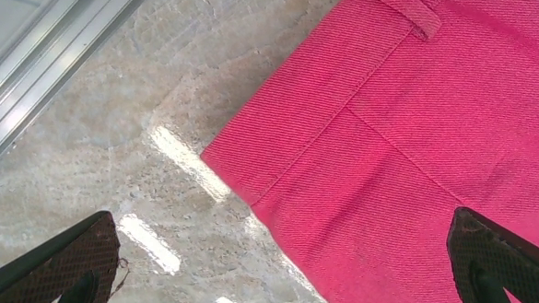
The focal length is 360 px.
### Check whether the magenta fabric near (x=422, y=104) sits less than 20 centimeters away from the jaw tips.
yes

